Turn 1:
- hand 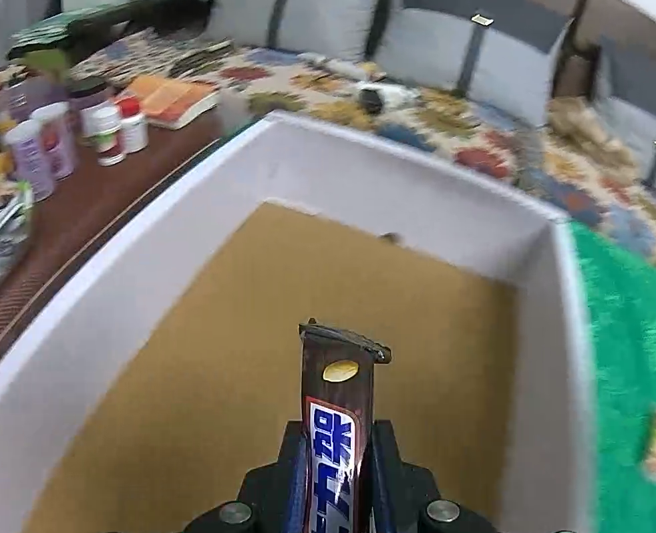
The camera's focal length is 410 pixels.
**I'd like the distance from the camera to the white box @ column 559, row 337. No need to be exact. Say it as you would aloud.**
Ten inches.

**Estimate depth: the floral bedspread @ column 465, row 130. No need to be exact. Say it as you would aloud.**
Thirty-seven inches.

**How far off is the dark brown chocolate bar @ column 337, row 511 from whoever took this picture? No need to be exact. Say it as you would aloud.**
Four inches.

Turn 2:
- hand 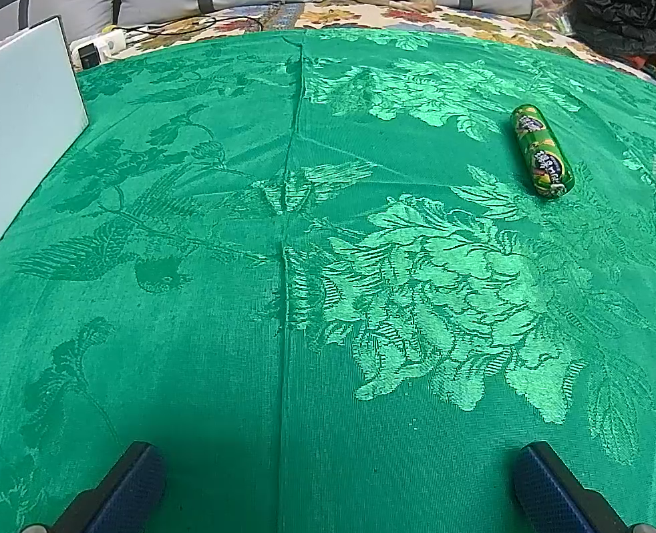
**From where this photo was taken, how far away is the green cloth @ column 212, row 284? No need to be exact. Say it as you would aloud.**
Six inches.

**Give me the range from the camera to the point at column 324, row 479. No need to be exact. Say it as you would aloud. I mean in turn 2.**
Four inches.

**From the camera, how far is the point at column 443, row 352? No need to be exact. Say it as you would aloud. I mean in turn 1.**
Thirteen inches.

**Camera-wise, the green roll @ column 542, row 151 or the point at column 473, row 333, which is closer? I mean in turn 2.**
The point at column 473, row 333.

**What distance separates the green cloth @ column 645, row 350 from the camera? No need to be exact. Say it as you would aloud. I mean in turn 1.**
Fifteen inches.

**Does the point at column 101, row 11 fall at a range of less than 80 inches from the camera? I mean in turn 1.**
Yes.

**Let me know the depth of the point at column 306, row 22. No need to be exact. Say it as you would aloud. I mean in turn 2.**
Thirty inches.

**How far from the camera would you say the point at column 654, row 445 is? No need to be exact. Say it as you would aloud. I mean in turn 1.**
Eleven inches.

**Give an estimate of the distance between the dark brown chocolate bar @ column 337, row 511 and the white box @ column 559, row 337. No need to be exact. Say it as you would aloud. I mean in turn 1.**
Nine inches.

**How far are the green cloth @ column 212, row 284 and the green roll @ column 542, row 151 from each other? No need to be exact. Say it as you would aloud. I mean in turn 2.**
Seven inches.

